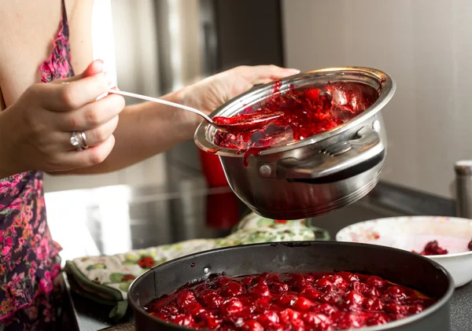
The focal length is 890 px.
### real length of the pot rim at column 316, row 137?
approximately 18.0 cm

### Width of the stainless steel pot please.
approximately 15.9 cm

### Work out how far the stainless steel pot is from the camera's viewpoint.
approximately 72.3 cm

